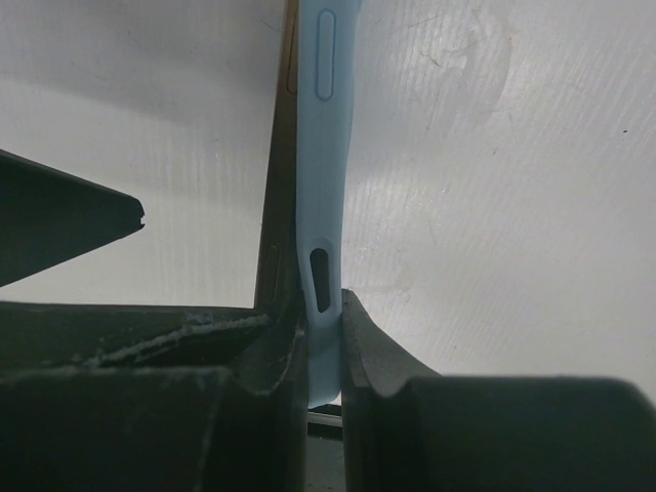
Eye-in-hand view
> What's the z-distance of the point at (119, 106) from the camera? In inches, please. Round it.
about 7in
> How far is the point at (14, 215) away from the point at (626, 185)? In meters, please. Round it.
about 0.24m
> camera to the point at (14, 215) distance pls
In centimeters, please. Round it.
about 11cm
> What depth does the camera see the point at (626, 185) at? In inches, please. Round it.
about 7in
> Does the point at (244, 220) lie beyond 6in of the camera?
yes
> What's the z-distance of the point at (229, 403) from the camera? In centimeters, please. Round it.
about 4cm
